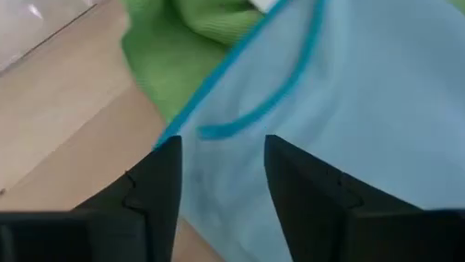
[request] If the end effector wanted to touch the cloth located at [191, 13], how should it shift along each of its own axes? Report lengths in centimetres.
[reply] Left 1.4 cm, up 4.1 cm, forward 10.1 cm
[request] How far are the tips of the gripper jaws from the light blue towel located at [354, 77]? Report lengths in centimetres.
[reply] About 10.4 cm
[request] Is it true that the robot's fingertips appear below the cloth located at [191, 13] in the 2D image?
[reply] Yes
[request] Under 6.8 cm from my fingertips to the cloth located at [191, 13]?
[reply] No
